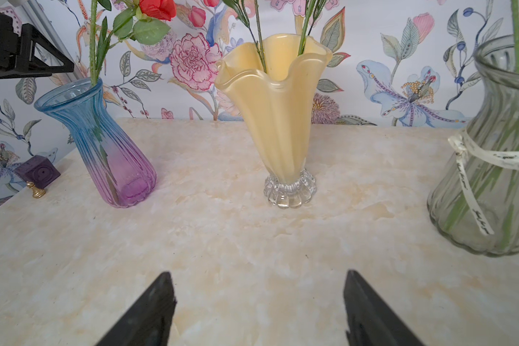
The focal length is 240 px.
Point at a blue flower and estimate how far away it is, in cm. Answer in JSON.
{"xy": [405, 107], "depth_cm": 48.9}
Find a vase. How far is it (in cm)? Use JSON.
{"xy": [92, 132], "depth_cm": 40.8}
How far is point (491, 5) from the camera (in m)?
0.36
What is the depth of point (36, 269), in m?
0.43
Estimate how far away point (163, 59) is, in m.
0.62
